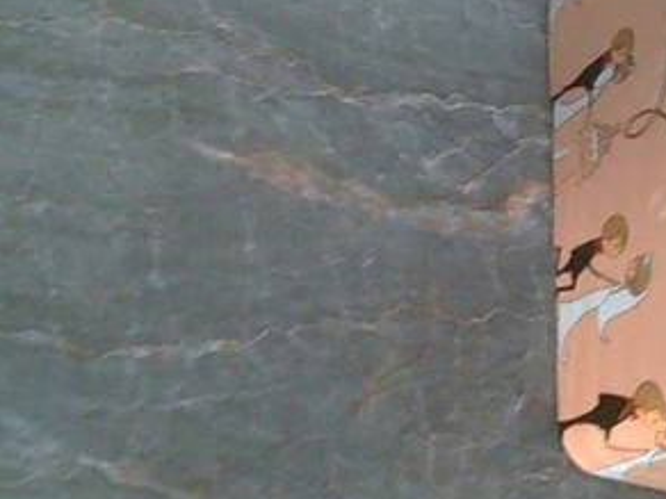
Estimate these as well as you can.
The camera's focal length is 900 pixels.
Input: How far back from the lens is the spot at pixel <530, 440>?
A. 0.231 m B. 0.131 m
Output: A.
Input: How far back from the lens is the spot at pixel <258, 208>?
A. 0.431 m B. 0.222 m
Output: B.
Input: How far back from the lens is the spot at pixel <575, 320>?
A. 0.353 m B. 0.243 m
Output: B.
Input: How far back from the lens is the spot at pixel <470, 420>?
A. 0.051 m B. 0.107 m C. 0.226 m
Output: C.
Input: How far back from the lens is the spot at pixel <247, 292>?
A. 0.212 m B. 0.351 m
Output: A.
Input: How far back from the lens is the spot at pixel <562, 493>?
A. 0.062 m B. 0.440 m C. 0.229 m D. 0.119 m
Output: C.
